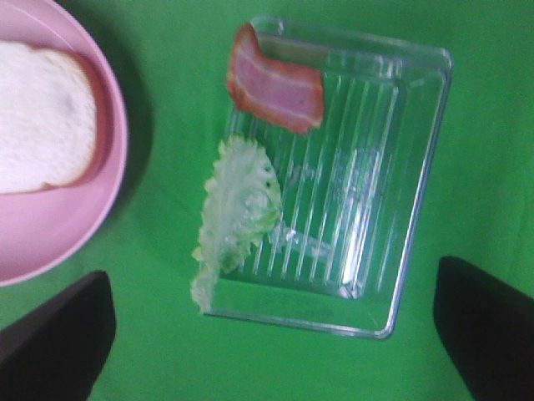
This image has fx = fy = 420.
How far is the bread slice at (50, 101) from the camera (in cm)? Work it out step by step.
Real size ~ 8.9 cm
Edges: (50, 49), (50, 187)
Apparent size = 187 - 49 = 138 px
Depth = focal length * real size / apparent size = 420 * 8.9 / 138 = 27.1 cm
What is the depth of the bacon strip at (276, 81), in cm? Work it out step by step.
Real size ~ 4.6 cm
Edges: (254, 114), (289, 62)
Apparent size = sqrt((289 - 254)**2 + (114 - 62)**2) = 63 px
Depth = focal length * real size / apparent size = 420 * 4.6 / 63 = 30.7 cm
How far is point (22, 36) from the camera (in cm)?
28.3
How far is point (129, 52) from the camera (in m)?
0.298
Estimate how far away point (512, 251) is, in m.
0.332
